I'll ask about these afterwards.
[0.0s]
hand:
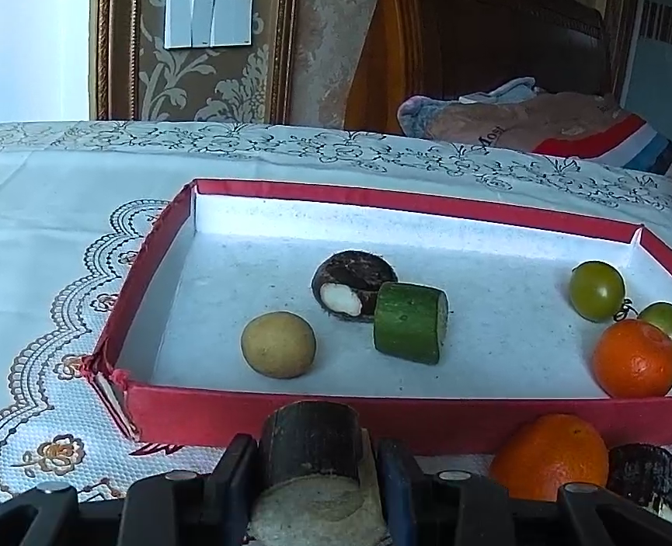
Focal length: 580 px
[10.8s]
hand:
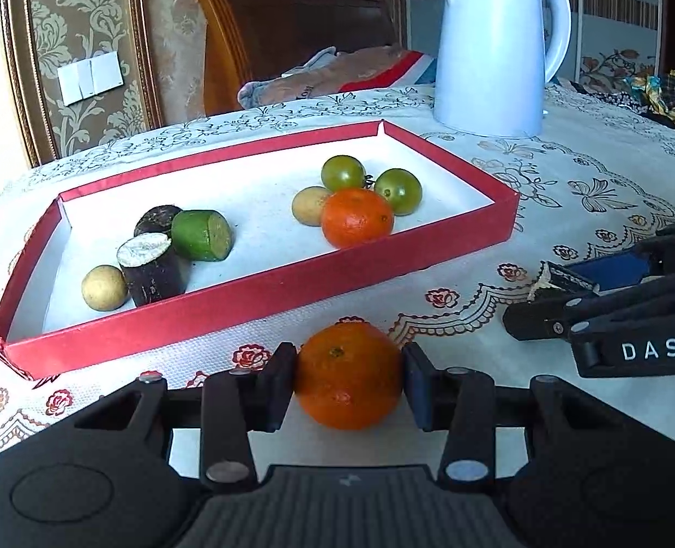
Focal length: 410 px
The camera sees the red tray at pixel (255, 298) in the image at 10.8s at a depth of 19.8cm.
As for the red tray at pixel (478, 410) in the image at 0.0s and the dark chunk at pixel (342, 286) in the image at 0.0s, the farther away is the dark chunk.
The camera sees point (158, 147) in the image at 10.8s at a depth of 48.0cm.
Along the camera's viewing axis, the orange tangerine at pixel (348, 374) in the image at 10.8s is 13.2cm out.
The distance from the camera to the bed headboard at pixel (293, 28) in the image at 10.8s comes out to 134.9cm.
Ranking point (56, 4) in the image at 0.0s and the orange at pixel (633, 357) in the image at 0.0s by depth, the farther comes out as point (56, 4) in the image at 0.0s.
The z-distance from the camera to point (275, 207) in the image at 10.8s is 30.9cm.
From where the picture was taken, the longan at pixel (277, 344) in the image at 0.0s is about 22.8cm away.
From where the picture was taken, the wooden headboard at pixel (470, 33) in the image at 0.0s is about 138.8cm away.
